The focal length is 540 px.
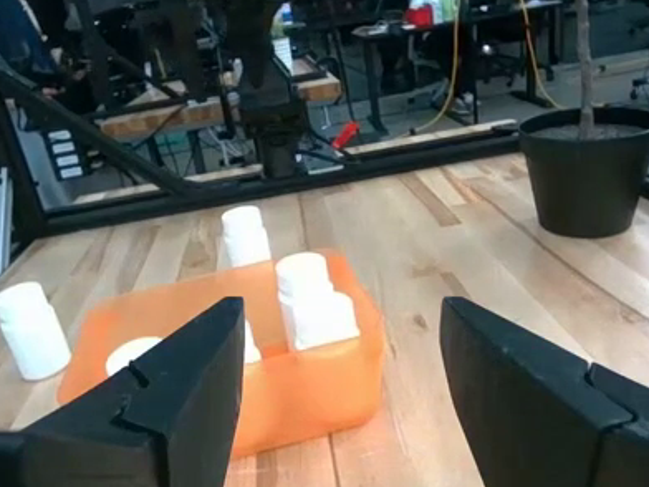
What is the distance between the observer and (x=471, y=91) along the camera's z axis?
3538 mm

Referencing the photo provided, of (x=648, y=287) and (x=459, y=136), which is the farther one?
(x=459, y=136)

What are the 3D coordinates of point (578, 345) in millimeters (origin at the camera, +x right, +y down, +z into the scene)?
(173, 69, 376)

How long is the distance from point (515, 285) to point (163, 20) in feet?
1.163

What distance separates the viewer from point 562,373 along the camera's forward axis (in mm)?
73

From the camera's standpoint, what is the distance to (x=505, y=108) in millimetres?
3513

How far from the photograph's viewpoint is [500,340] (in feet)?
0.277

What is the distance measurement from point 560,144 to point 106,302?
0.394 metres

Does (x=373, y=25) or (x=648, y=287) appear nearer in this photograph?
(x=648, y=287)

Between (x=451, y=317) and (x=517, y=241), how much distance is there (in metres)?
0.456

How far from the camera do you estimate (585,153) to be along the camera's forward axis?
468mm

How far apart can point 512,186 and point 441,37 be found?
10.502ft

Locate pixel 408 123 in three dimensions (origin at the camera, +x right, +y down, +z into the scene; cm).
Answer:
(53.8, -77.9, 351.1)

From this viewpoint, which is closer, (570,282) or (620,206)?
(570,282)

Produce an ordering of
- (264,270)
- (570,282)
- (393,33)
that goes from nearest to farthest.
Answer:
(264,270), (570,282), (393,33)

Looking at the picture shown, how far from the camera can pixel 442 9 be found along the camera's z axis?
3507 mm

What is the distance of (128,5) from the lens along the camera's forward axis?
41.3 centimetres

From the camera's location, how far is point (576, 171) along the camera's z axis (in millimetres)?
479

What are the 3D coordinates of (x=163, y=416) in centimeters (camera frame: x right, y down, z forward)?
(-1.9, 2.0, 6.3)

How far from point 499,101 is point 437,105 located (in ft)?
1.375

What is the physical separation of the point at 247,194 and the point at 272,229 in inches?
4.94

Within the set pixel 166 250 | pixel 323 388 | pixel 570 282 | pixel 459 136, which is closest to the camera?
pixel 323 388

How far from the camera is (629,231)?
509 mm
